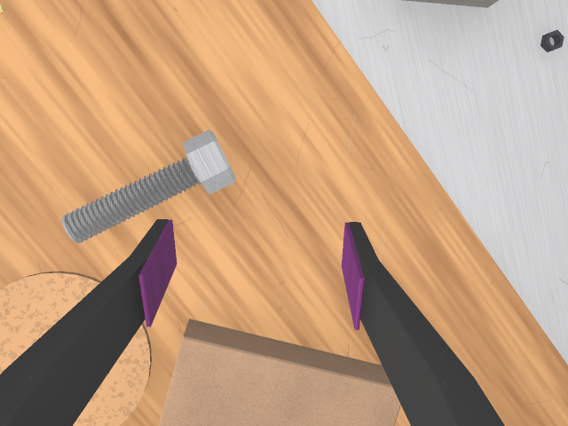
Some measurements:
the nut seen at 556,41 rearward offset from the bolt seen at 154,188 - 1.3 inches
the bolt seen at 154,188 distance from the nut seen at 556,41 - 9.1 inches
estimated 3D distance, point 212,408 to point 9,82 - 7.4 inches
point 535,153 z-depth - 10.0 inches
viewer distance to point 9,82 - 8.7 inches
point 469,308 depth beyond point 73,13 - 1.3 inches
